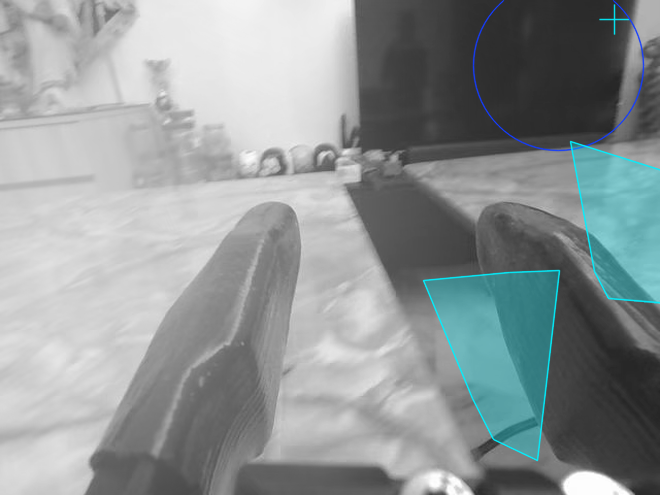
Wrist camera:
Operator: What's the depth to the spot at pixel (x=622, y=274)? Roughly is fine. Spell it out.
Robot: six centimetres
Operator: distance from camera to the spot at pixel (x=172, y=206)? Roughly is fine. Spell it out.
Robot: eighty centimetres
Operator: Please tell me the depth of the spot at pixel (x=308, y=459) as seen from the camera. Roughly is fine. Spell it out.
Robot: twenty-three centimetres
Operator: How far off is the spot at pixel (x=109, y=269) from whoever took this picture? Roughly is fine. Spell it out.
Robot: fifty-two centimetres
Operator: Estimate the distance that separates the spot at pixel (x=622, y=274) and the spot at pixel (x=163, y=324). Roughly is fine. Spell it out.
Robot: seven centimetres
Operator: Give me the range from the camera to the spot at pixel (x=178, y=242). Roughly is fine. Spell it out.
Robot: fifty-nine centimetres
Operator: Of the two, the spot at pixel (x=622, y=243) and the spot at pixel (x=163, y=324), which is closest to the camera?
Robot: the spot at pixel (x=163, y=324)
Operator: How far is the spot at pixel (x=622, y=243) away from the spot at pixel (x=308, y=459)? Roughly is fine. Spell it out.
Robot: forty-one centimetres
